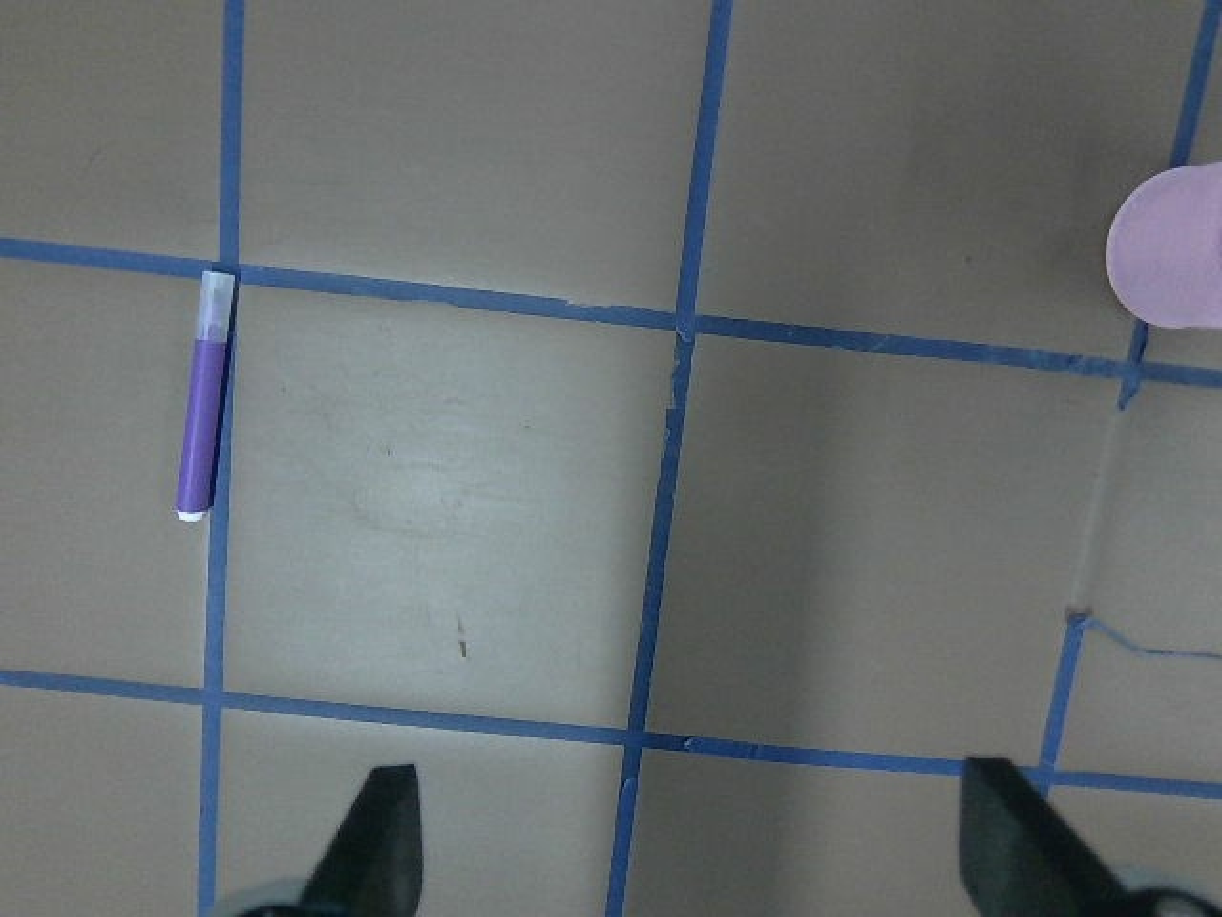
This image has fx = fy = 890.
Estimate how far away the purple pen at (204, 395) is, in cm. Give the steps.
Actual size ≈ 13.2 cm
Opposite edges: (191, 521), (218, 274)
Size in the image = sqrt((218 - 191)^2 + (521 - 274)^2) = 248 px
Distance = focal length * actual size / size in the image = 890 * 13.2 / 248 = 47.4 cm
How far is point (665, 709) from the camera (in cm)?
51.0
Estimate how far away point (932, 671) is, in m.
0.506
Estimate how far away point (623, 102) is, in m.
0.449
